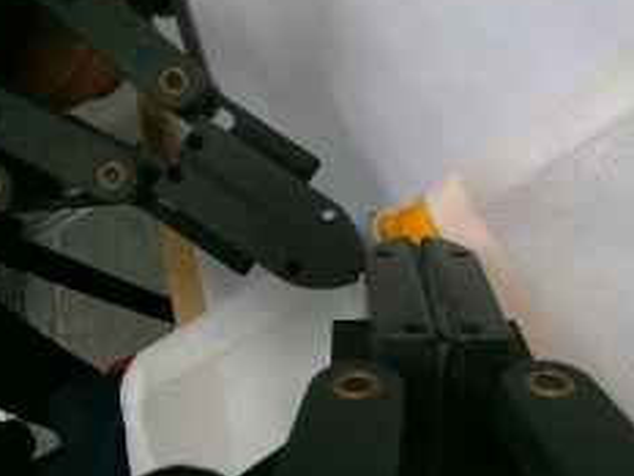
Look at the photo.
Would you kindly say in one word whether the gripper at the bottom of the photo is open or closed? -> Closed
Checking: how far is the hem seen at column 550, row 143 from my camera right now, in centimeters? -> 11.4 centimetres
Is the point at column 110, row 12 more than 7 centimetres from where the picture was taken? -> yes
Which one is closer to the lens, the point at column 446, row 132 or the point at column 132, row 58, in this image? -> the point at column 132, row 58
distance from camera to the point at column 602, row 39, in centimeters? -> 12.5 centimetres
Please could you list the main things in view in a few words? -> Two black grippers, white fabric, a yellow-orange piece, a white surface
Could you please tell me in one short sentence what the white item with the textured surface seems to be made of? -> It seems to be made of woven or mesh fabric.
